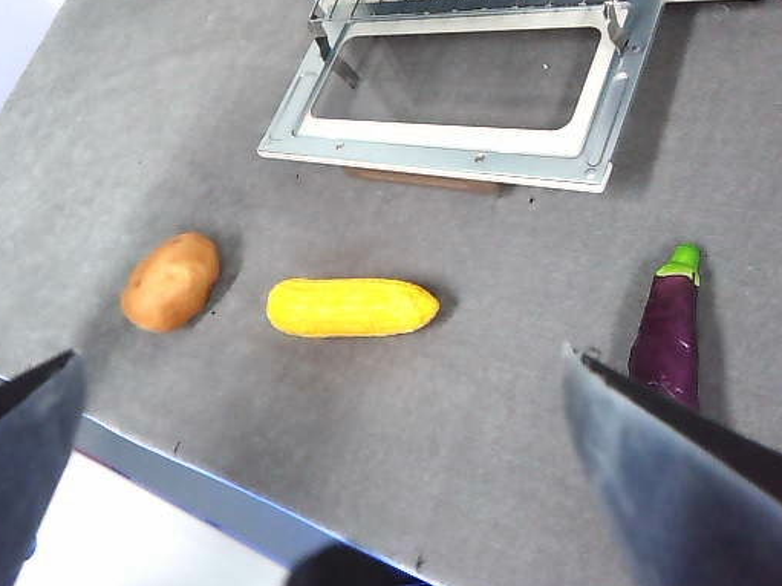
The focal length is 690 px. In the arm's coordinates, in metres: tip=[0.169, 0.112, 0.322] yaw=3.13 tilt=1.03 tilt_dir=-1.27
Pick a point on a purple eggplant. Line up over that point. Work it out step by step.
Purple eggplant: at (664, 349)
Spot straight below the gripper: (594, 580)
Gap right in the picture ≈ 0.064 m
Gap up in the picture ≈ 0.102 m
Picture right, in the arm's axes = (cos(yaw), sin(yaw)) = (cos(3.13), sin(3.13)) = (-1.000, 0.012)
Picture up, in the arm's axes = (-sin(yaw), cos(yaw)) = (-0.012, -1.000)
Move = gap right × picture right + gap up × picture up = 0.064 × (-1.000, 0.012) + 0.102 × (-0.012, -1.000) = (-0.065, -0.101) m
Target = tip + move = (0.169, 0.112) + (-0.065, -0.101) = (0.104, 0.011) m
Length of the move = √((-0.065)² + (-0.101)²) = 0.120 m
Lined up to begin with (within 0.02 m)? 0.120 ≥ 0.02, so no
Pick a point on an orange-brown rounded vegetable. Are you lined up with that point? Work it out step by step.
Orange-brown rounded vegetable: at (169, 288)
Spot straight below the gripper: (594, 580)
Gap right in the picture ≈ -0.281 m
Gap up in the picture ≈ 0.220 m
Picture right, in the arm's axes = (cos(yaw), sin(yaw)) = (cos(3.13), sin(3.13)) = (-1.000, 0.012)
Picture up, in the arm's axes = (-sin(yaw), cos(yaw)) = (-0.012, -1.000)
Move = gap right × picture right + gap up × picture up = -0.281 × (-1.000, 0.012) + 0.220 × (-0.012, -1.000) = (0.278, -0.223) m
Target = tip + move = (0.169, 0.112) + (0.278, -0.223) = (0.447, -0.111) m
Length of the move = √(0.278² + (-0.223)²) = 0.356 m
Lined up (within 0.02 m)? 0.356 ≥ 0.02, so no
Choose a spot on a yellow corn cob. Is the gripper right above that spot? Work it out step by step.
Yellow corn cob: at (308, 308)
Spot straight below the gripper: (594, 580)
Gap right in the picture ≈ -0.154 m
Gap up in the picture ≈ 0.175 m
Picture right, in the arm's axes = (cos(yaw), sin(yaw)) = (cos(3.13), sin(3.13)) = (-1.000, 0.012)
Picture up, in the arm's axes = (-sin(yaw), cos(yaw)) = (-0.012, -1.000)
Move = gap right × picture right + gap up × picture up = -0.154 × (-1.000, 0.012) + 0.175 × (-0.012, -1.000) = (0.152, -0.177) m
Target = tip + move = (0.169, 0.112) + (0.152, -0.177) = (0.321, -0.065) m
Length of the move = √(0.152² + (-0.177)²) = 0.233 m
Lined up (within 0.02 m)? 0.233 ≥ 0.02, so no
